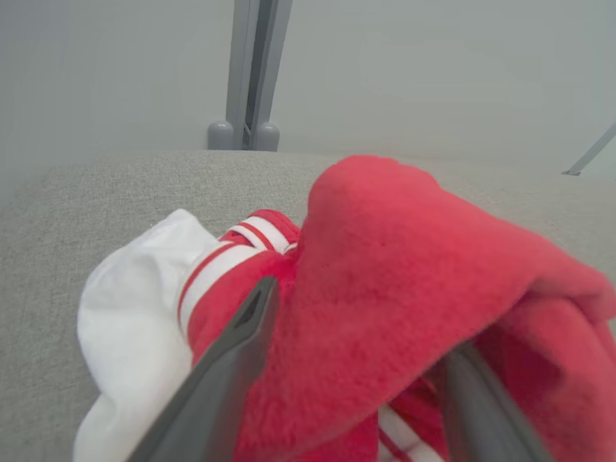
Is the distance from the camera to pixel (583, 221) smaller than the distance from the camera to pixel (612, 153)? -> Yes.
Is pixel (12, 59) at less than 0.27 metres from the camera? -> No.
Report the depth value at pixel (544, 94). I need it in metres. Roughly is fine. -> 0.73 metres.
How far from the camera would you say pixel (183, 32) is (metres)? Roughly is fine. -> 0.43 metres.
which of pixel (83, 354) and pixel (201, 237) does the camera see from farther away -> Pixel (201, 237).
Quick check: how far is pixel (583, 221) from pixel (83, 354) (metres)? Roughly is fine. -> 0.43 metres.
